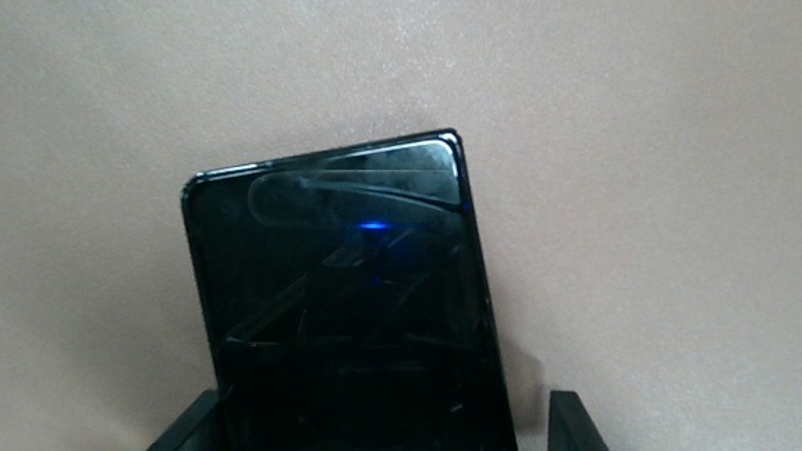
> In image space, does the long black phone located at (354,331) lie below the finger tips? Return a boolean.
False
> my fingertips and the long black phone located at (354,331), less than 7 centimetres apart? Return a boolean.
True
